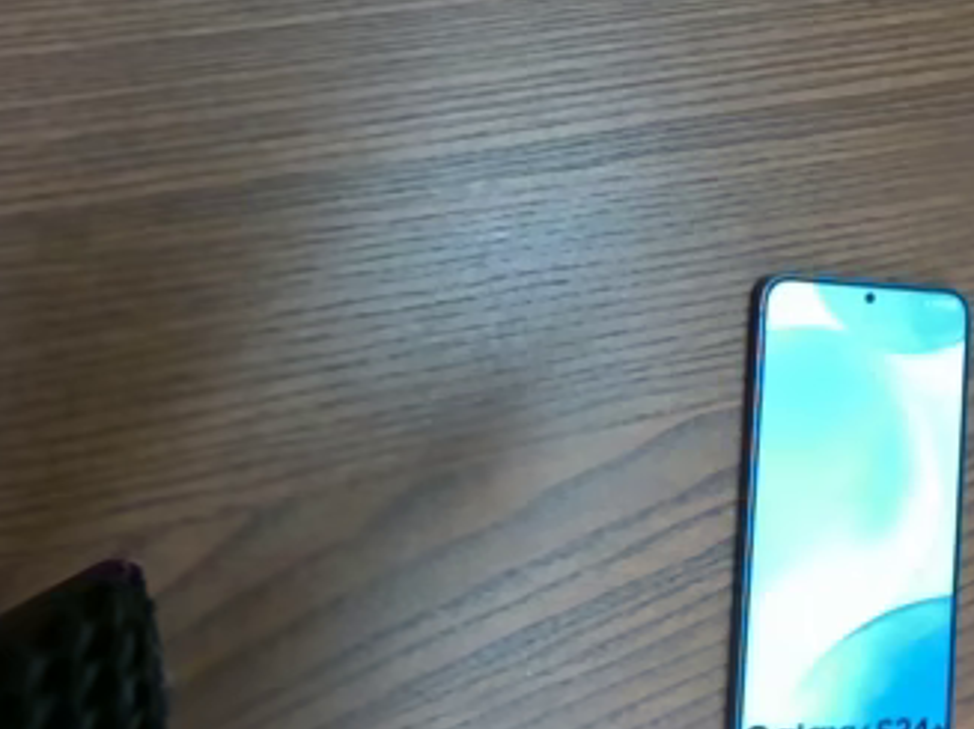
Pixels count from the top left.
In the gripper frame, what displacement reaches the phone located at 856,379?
You'd move 74 millimeters right, 94 millimeters down and 192 millimeters forward.
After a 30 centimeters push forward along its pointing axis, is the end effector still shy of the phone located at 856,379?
no
